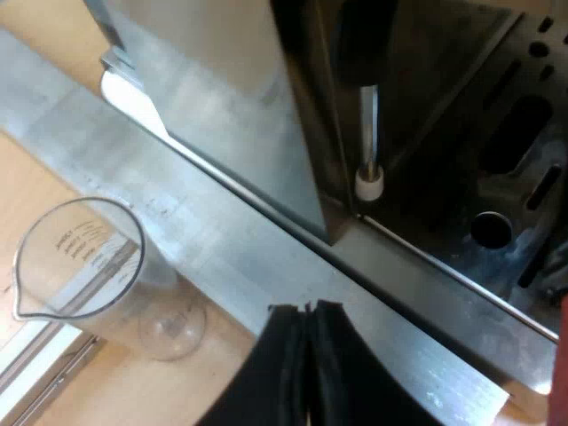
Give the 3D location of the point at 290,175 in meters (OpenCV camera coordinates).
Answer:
(0.000, -0.022, 0.230)

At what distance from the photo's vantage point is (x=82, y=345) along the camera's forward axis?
29.7 centimetres

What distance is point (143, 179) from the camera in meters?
0.29

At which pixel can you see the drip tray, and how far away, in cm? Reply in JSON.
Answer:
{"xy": [497, 222], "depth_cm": 25.8}

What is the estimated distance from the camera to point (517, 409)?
274mm

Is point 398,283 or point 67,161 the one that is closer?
point 398,283

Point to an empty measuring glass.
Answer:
(84, 266)

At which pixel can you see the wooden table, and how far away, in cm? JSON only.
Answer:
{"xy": [35, 186], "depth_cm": 36.2}

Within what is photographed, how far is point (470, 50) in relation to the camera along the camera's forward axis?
10.95 inches

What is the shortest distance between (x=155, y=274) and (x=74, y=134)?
0.439ft

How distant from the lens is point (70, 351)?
0.29 m

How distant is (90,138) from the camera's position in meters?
0.31

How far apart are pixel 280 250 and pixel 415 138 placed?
0.300 feet

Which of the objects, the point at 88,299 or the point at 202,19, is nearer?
the point at 202,19

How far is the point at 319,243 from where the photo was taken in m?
0.27

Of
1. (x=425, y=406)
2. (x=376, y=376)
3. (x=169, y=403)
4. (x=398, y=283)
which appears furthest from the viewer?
(x=169, y=403)

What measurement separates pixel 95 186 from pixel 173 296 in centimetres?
8.8

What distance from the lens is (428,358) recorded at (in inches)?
9.48

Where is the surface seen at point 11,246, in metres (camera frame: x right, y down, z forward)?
(-0.178, 0.013, 0.347)

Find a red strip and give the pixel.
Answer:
(561, 355)

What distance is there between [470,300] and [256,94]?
0.14 meters

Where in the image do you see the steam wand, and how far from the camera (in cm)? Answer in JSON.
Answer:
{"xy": [368, 133], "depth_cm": 20.3}
